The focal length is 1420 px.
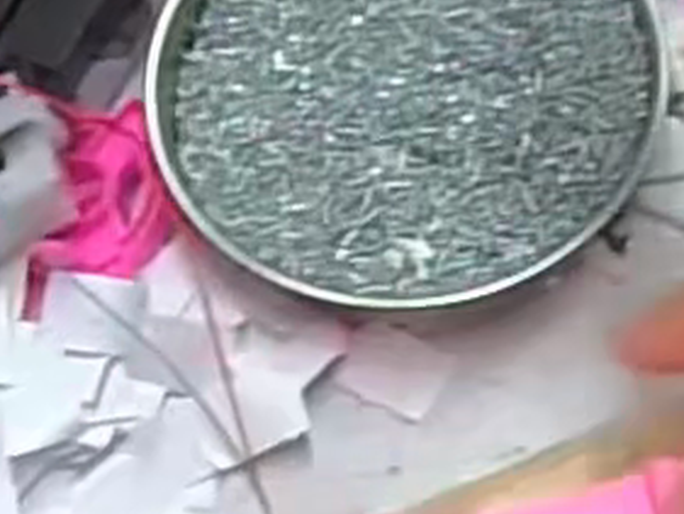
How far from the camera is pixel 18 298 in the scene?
1.255ft

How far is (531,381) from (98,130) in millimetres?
137

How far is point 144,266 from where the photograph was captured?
1.267 ft

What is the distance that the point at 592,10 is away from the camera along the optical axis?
1.264 ft

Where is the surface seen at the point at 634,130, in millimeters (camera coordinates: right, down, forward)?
(77, -33, 370)

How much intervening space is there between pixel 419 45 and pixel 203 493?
0.14 meters

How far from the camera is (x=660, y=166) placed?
1.259ft

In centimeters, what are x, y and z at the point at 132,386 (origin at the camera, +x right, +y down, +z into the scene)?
(-5.5, 3.4, 37.3)

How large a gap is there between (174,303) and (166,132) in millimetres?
48

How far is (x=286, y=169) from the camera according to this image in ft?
1.29

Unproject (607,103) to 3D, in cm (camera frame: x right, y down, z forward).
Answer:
(7.1, -4.1, 37.4)

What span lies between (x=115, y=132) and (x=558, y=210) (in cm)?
12.4

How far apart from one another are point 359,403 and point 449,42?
104 mm

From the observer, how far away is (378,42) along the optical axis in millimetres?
402

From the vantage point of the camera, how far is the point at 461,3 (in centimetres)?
39.9

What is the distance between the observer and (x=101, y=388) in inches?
14.55

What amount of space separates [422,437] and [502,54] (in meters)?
0.11

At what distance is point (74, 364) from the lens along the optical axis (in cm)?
37.3
